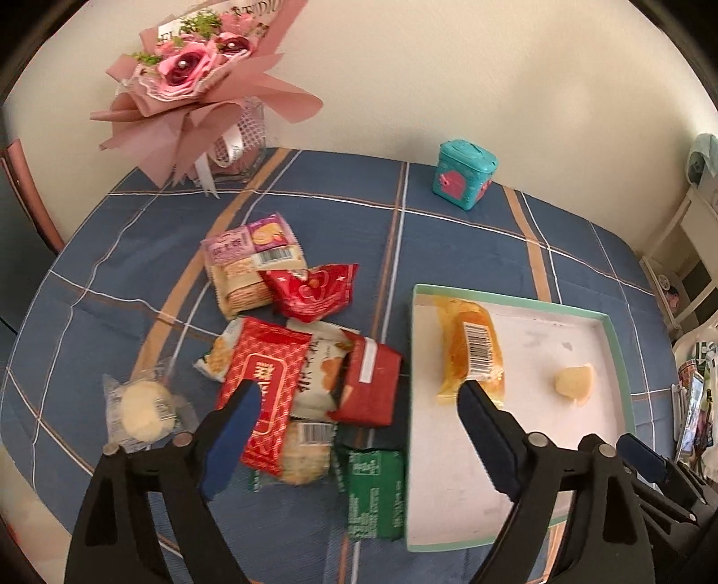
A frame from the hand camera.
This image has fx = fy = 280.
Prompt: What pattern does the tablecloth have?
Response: It has crossing stripes and thin lines that form large checks.

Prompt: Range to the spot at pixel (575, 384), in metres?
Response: Roughly 0.21 m

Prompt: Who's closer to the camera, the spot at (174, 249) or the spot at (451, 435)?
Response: The spot at (451, 435)

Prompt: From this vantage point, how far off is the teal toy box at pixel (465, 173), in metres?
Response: Roughly 0.33 m

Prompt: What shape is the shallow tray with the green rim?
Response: The tray is rectangular.

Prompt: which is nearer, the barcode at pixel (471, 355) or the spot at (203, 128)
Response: The barcode at pixel (471, 355)

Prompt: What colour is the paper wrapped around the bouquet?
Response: Dusty pink

